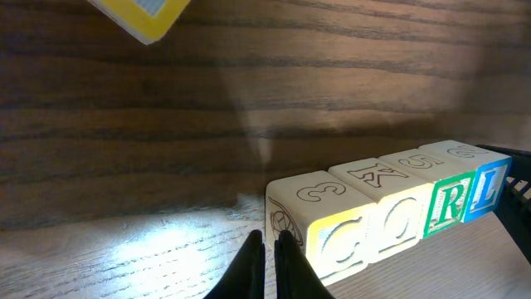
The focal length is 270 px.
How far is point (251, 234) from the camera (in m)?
0.088
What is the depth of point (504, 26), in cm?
14.6
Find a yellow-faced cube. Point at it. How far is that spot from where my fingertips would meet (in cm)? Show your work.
Where the fingertips would meet: at (264, 245), depth ≈ 9.5 cm
Yellow-faced cube: at (316, 207), depth ≈ 9.1 cm
Forward = object depth − fingertip depth = 9.1 − 9.5 = -0.4 cm
Right of the fingertips ≈ 1.7 cm
Down from the fingertips ≈ -1.4 cm
Straight-line distance = √(forward² + right² + down²) = √((-0.4)² + 1.7² + (-1.4)²) = 2.2 cm
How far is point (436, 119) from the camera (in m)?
0.144
